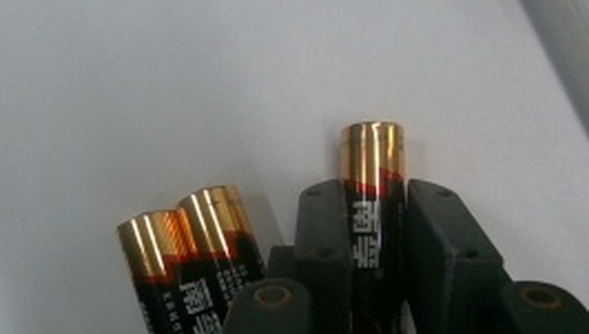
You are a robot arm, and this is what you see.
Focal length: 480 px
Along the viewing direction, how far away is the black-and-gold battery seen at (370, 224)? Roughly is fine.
Looking through the camera, the black-and-gold battery seen at (370, 224) is about 0.09m away.
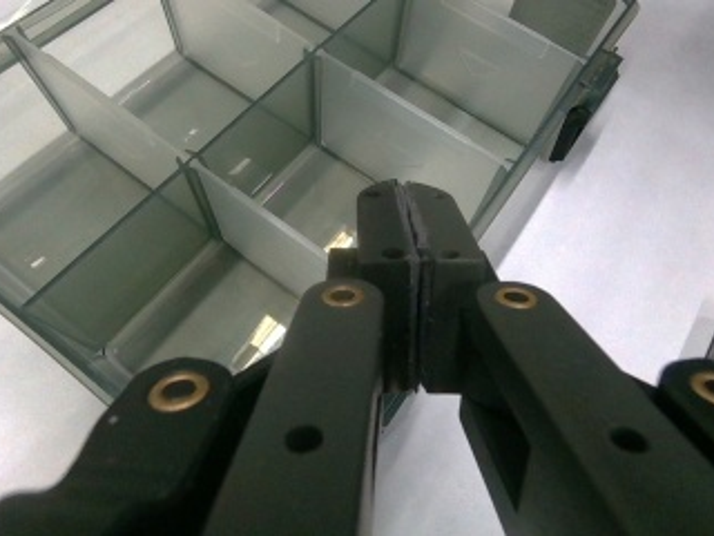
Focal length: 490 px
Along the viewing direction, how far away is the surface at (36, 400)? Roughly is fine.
Looking through the camera, the surface at (36, 400) is about 0.13m away.
